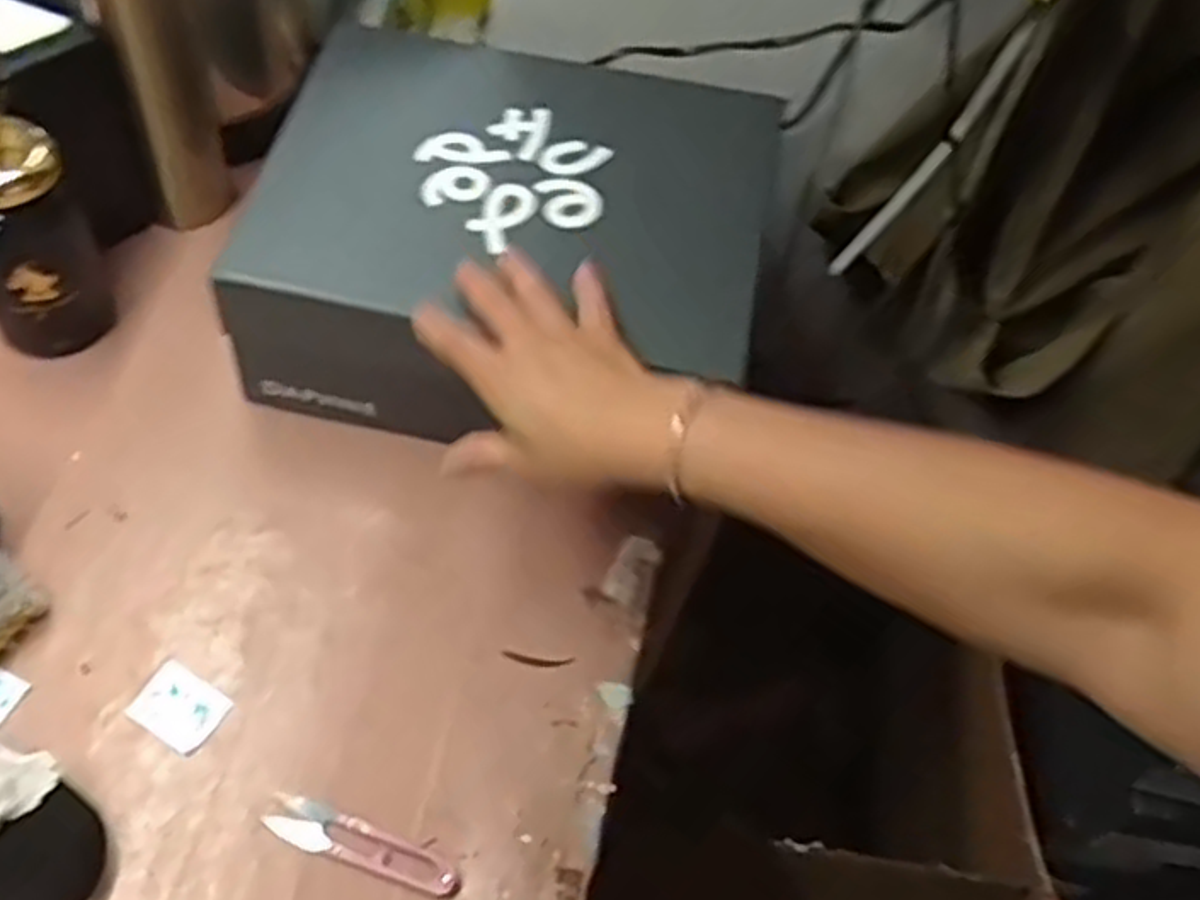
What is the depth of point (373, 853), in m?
0.559
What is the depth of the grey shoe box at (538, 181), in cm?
68.3
